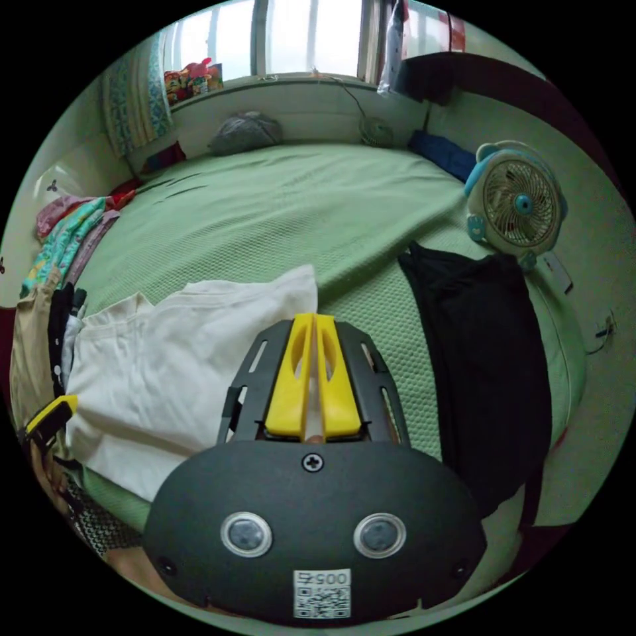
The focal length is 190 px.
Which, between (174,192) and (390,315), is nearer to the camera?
(390,315)

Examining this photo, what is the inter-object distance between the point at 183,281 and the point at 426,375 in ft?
1.30

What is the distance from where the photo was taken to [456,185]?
1.942ft

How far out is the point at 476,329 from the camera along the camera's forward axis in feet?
0.71

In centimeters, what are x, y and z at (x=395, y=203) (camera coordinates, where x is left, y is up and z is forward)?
(-19.3, 30.3, 39.6)

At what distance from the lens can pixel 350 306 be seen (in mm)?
246

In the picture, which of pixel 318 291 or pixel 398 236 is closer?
pixel 318 291

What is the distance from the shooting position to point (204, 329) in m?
0.20

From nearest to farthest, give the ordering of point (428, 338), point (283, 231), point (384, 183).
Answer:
point (428, 338)
point (283, 231)
point (384, 183)

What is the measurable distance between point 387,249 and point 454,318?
0.15m

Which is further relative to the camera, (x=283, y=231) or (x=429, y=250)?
(x=283, y=231)

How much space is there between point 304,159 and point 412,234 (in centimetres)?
68.0

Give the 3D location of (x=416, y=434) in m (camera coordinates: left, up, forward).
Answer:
(-0.111, -0.129, 0.174)

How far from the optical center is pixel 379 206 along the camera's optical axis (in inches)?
15.01

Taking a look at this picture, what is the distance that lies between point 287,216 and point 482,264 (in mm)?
403

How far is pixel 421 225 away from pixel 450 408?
33.4cm

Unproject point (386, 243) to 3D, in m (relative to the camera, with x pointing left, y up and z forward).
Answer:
(-0.108, 0.129, 0.276)

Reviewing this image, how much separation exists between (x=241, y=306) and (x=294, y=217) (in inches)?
9.11

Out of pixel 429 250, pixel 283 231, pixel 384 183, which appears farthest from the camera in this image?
pixel 384 183

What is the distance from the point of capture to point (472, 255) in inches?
12.79

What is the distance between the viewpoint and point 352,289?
257mm

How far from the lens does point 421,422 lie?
18.0cm

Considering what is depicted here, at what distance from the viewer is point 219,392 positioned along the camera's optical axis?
17.6 cm
